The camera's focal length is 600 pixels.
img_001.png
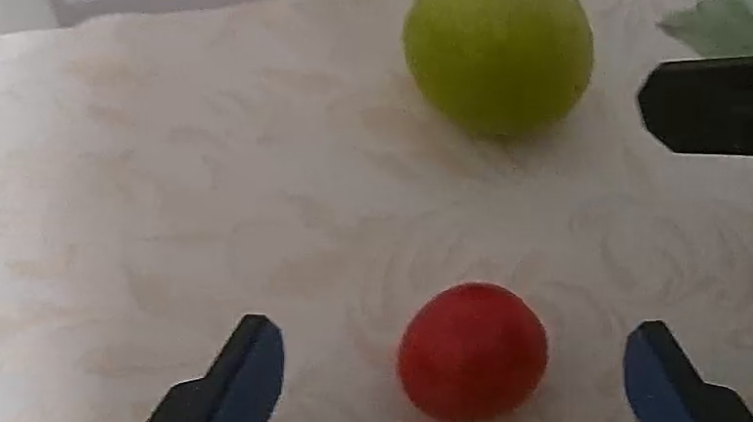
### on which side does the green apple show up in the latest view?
right

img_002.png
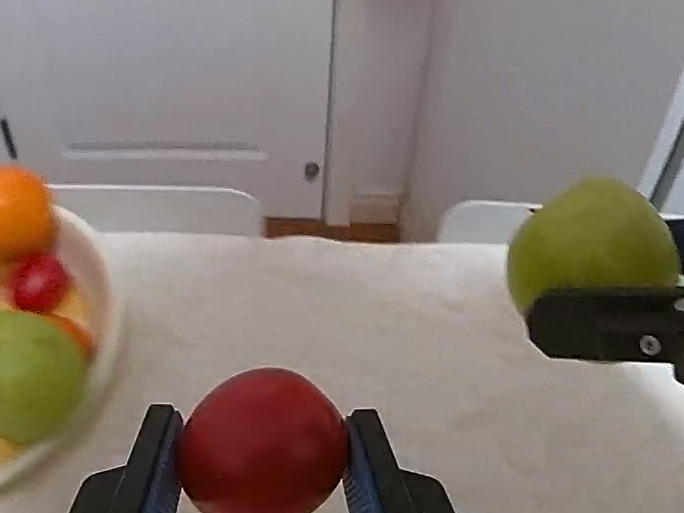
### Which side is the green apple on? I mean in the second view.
right

